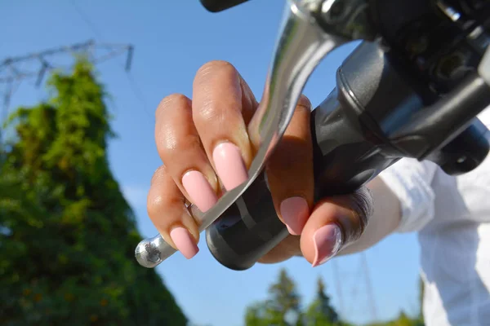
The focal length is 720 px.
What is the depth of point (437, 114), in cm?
25.1
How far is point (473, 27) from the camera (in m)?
0.246
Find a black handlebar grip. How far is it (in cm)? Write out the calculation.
Position in the image: (331, 153)
Endpoints: (222, 264), (398, 75)
Span in the image = √((398 − 222)² + (264 − 75)²) = 258 px
Real span ≈ 10.5 cm
Distance from the camera = focal length × real span / span in the image = 720 × 10.5 / 258 = 29.3 cm
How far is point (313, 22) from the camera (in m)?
0.228
